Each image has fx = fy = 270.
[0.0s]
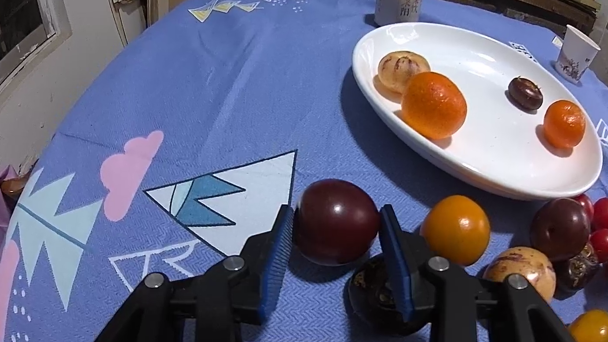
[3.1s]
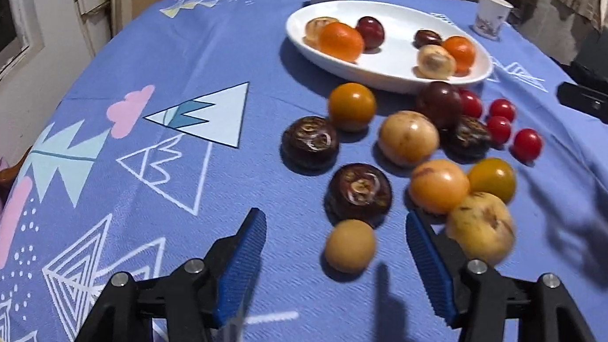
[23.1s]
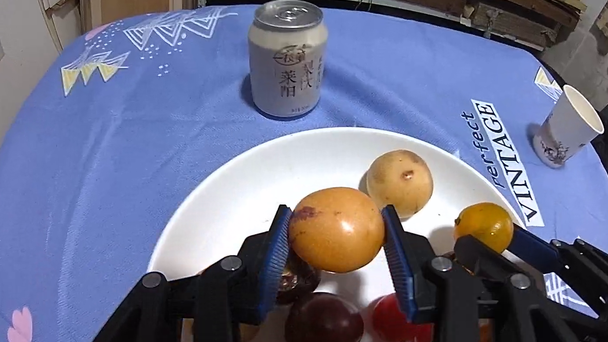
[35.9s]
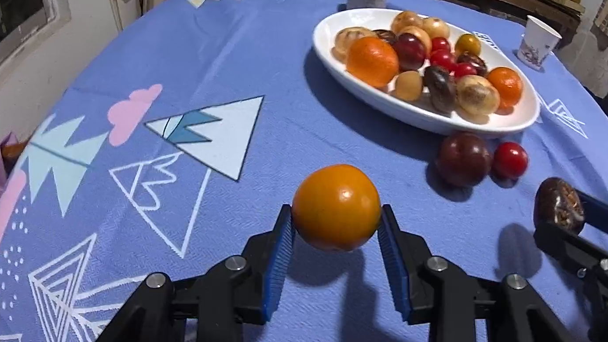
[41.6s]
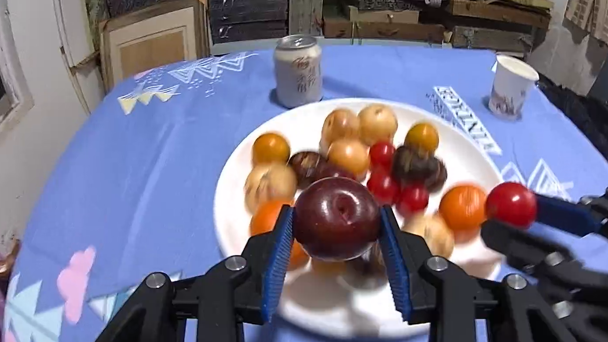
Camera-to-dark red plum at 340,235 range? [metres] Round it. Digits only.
0.10

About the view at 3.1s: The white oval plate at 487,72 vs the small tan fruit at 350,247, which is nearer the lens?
small tan fruit

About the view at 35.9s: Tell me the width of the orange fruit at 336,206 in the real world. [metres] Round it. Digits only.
0.04

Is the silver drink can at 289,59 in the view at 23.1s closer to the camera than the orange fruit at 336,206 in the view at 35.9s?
nope

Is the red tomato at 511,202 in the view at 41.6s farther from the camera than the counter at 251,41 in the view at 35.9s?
nope

